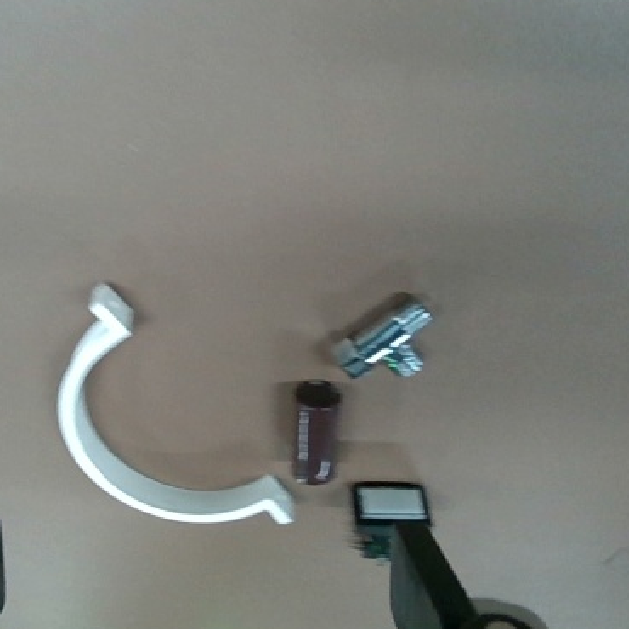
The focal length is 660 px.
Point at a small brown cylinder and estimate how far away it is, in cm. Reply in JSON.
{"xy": [317, 434], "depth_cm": 40.2}
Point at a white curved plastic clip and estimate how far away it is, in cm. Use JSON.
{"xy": [109, 468], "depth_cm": 43.7}
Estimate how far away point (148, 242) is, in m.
0.377
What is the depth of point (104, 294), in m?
0.384
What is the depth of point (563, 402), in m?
0.416
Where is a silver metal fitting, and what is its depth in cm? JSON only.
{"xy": [383, 339], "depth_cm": 38.0}
